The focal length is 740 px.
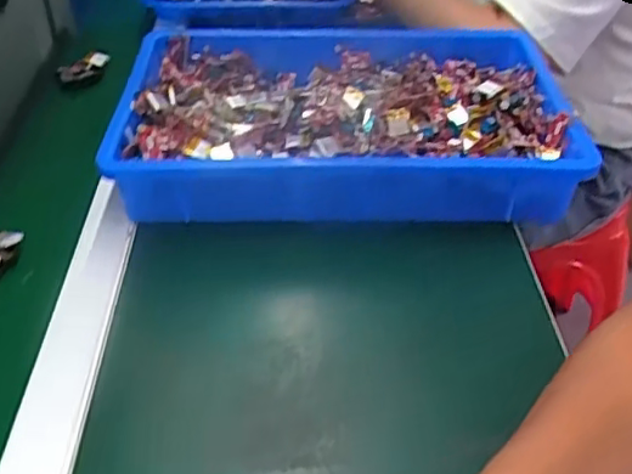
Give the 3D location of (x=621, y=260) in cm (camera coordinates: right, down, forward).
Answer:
(46.2, 3.6, 112.2)

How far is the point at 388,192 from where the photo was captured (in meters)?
0.554

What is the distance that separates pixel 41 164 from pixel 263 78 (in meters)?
0.361

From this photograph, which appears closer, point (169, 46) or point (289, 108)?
point (289, 108)

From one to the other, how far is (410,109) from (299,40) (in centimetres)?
15.3

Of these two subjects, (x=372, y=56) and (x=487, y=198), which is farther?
(x=372, y=56)

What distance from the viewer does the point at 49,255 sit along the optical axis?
1.005 meters

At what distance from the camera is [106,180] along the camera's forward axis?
53.6 cm

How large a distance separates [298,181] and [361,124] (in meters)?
0.119

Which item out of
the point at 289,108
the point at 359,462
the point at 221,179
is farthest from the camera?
the point at 289,108

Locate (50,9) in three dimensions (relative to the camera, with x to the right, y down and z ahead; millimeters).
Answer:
(-592, -508, 1638)

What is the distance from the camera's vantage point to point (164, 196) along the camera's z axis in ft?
1.784

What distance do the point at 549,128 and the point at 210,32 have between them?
33.5 cm

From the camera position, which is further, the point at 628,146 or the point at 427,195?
the point at 628,146

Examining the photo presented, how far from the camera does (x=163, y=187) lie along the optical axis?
536mm

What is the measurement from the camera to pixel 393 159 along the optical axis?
0.532m

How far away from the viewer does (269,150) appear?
596mm

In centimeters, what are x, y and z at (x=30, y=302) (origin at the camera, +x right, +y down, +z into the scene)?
(-20.9, 4.8, 54.0)

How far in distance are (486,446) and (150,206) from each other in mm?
297

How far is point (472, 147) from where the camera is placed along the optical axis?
57.3 centimetres

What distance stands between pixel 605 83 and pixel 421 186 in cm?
46.1

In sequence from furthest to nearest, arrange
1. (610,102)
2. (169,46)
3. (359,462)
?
1. (610,102)
2. (169,46)
3. (359,462)

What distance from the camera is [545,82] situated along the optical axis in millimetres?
644
